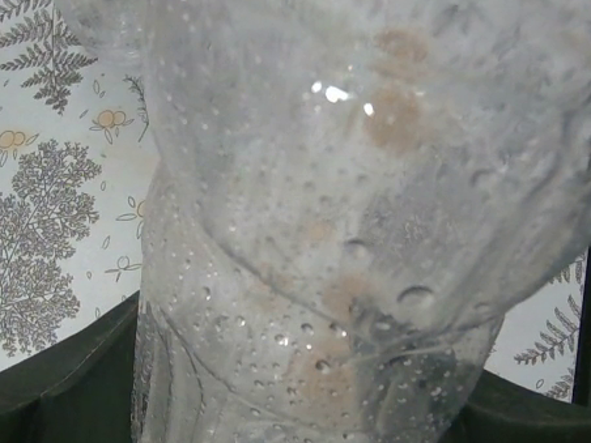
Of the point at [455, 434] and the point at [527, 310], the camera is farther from the point at [527, 310].
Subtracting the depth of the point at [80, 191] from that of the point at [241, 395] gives -20.2 centimetres.
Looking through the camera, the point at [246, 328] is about 7.7 centimetres away.
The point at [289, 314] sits 7.6 centimetres from the camera.
